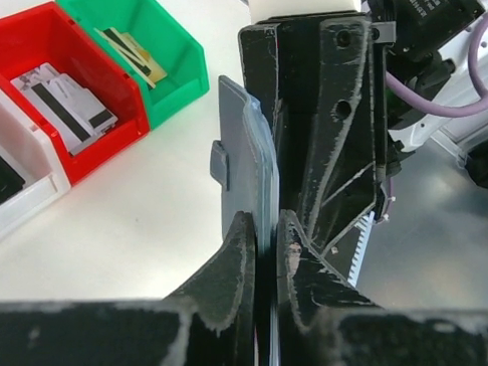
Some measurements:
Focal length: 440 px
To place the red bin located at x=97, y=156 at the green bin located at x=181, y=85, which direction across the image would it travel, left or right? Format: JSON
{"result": "right"}
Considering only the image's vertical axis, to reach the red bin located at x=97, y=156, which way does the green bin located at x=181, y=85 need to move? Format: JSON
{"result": "down"}
